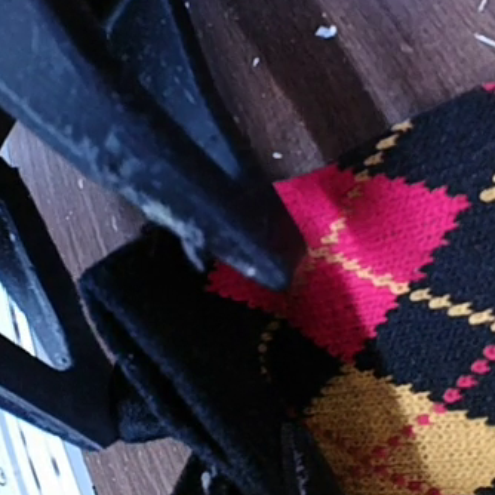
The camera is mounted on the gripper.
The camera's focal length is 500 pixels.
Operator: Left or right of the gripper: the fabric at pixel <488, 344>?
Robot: Right
